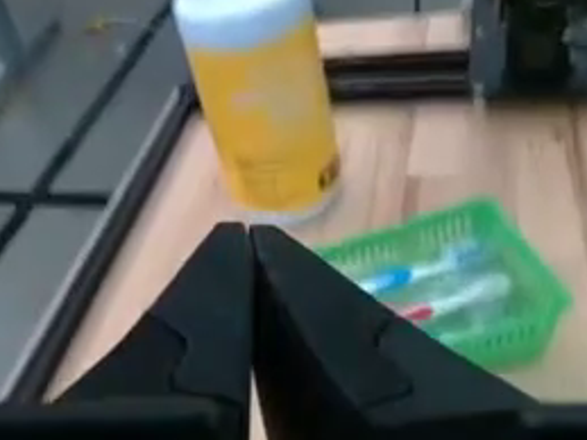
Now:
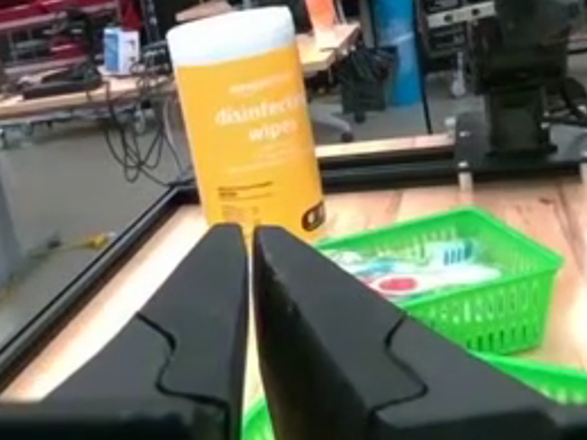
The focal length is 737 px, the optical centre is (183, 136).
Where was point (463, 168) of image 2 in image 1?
[478, 93]
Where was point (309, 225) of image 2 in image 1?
[325, 183]
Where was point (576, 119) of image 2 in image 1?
out of view
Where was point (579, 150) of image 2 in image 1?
out of view
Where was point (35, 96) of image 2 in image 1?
out of view
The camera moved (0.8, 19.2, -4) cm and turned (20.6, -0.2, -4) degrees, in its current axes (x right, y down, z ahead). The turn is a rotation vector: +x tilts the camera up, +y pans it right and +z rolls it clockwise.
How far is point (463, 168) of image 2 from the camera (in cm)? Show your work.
Match in image 1: (478, 93)
Lens distortion: small
Without the rotation = (478, 93) rotated by (-20.6, 0.2, 4) degrees = (489, 388)
Disparity in y = 388 - 168 = 220 px
Pixels from centre = 388 - 136 = 252 px
Depth = (focal length * move down - pixels from centre * move ahead) / disparity = (737 * 19.2 - 252 * (-4)) / 220 = (14150.4 - (-1008)) / 220 = 15158.4 / 220 = 68.9 cm
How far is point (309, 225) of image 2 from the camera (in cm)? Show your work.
Match in image 1: (325, 183)
Lens distortion: small
Without the rotation = (325, 183) rotated by (-20.6, 0.2, 4) degrees = (328, 479)
Disparity in y = 479 - 225 = 254 px
Pixels from centre = 479 - 136 = 343 px
Depth = (focal length * move down - pixels from centre * move ahead) / disparity = (737 * 19.2 - 343 * (-4)) / 254 = (14150.4 - (-1372)) / 254 = 15522.4 / 254 = 61.1 cm
